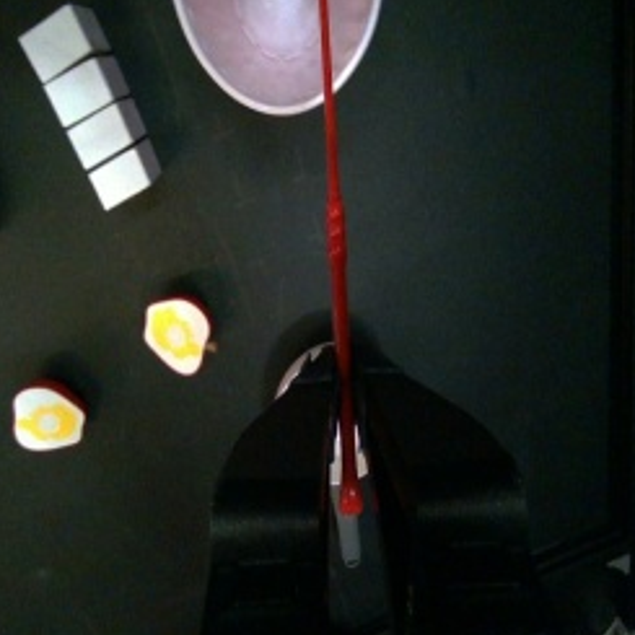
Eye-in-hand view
<question>how far away is pixel (589, 358) from the camera in this shot
Measure in cm. No need to be exact.</question>
<answer>Maybe 42 cm.</answer>
<question>Determine the distance from pixel (37, 167) to pixel (581, 149). Measure in cm. No need to be exact.</question>
<answer>Somewhere around 44 cm.</answer>
<question>Between pixel (504, 213) and pixel (514, 509), which is further from where the shot was taken?</question>
<answer>Farther: pixel (504, 213)</answer>
<question>How far is pixel (37, 167) beyond pixel (219, 550) as seen from the camera? Measure in cm. No need to be exact.</question>
<answer>That's about 23 cm.</answer>
